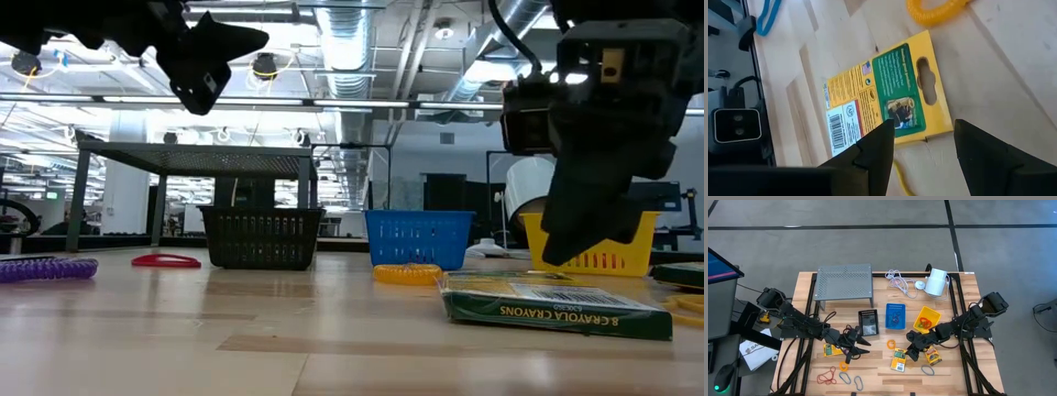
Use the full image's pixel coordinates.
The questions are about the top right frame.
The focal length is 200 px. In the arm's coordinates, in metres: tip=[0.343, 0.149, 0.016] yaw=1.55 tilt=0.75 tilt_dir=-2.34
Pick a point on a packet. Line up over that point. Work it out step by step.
Packet: at (887, 105)
Where the gripper would land: (936, 125)
Offset right in the picture ≈ -0.037 m
Offset up in the picture ≈ 0.014 m
Picture right, in the arm's axes = (cos(yaw), sin(yaw)) = (cos(1.55), sin(1.55)) = (0.021, 1.000)
Picture up, in the arm's axes = (-sin(yaw), cos(yaw)) = (-1.000, 0.021)
Move = offset right * picture right + offset up * picture up = -0.037 * (0.021, 1.000) + 0.014 * (-1.000, 0.021) = (-0.015, -0.037) m
Target = tip + move = (0.343, 0.149) + (-0.015, -0.037) = (0.328, 0.112) m
Distance to move = sqrt((-0.015)^2 + (-0.037)^2) = 0.040 m
Already lined up (within 0.02 m)? 0.040 >= 0.02, so no
